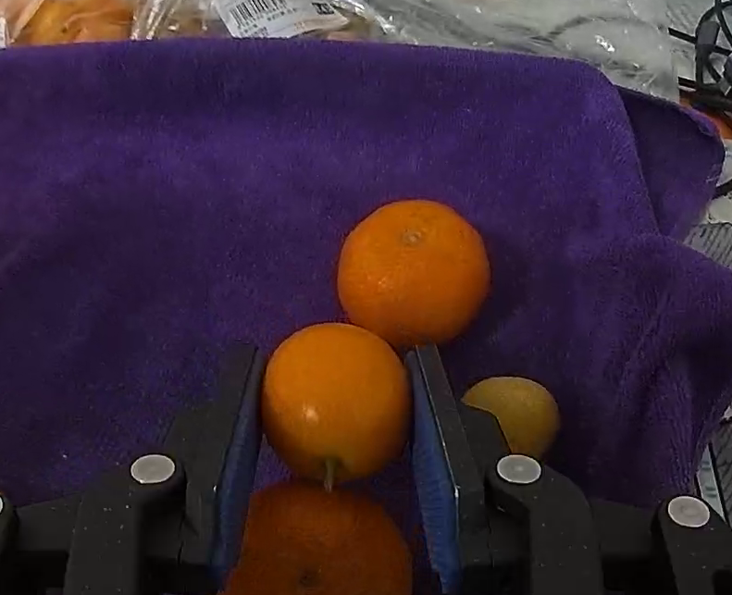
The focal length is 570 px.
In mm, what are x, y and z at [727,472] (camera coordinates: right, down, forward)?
(96, 50, 125)

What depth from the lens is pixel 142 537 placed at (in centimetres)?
6.6

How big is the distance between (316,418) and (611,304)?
7.6 cm

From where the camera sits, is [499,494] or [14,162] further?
[14,162]

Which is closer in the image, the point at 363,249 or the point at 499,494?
the point at 499,494

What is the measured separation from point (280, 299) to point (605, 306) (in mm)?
89

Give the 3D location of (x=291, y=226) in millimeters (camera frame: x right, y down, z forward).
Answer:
(-24, -23, 180)

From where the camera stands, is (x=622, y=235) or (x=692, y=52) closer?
(x=622, y=235)

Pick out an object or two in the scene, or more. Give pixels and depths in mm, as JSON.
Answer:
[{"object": "small orange fruit", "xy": [336, 397], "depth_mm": 100}, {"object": "larger orange", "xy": [414, 271], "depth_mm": 137}]

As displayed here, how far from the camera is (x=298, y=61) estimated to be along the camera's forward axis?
193mm

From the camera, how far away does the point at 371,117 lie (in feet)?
0.641

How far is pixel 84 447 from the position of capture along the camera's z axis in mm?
137

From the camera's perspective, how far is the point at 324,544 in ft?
0.317

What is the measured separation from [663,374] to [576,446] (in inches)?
1.10

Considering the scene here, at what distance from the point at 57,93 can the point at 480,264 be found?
7.62 inches

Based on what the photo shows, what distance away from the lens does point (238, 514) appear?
80 millimetres

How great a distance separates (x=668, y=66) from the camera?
22.6 centimetres

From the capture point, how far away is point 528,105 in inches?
7.09
